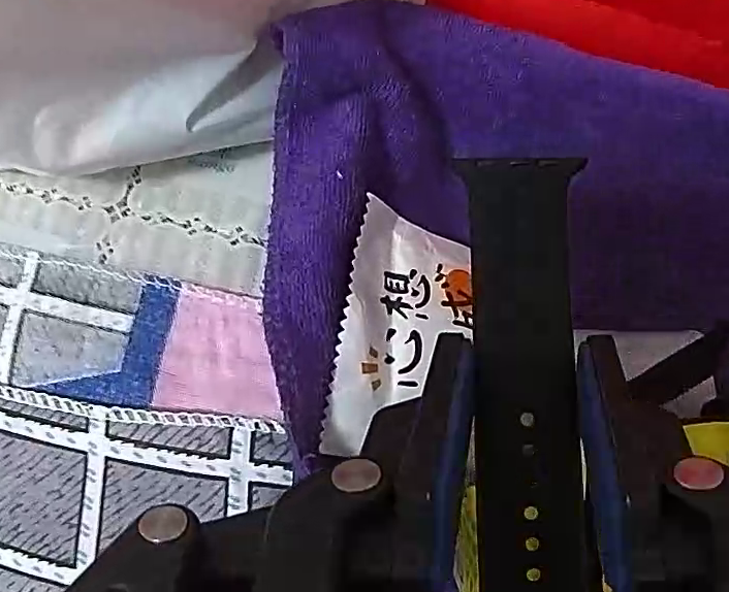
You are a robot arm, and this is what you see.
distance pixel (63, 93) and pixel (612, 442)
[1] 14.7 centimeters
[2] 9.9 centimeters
1
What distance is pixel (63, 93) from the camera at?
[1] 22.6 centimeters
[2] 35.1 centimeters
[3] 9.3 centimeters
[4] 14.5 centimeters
4
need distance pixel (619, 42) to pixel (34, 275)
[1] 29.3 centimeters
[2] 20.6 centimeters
2
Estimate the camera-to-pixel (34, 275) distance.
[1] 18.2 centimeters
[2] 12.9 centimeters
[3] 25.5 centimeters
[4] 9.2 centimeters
1
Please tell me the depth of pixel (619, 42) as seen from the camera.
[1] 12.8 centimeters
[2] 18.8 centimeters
2
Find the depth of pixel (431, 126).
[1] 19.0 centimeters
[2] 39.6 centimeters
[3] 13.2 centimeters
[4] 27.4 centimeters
1
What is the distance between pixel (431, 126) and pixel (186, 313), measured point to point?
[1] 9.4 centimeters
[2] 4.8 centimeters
1
